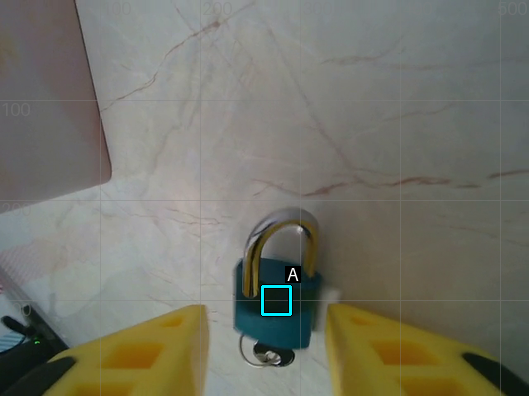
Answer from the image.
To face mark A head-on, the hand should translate 3 millimeters right and 7 millimeters up.
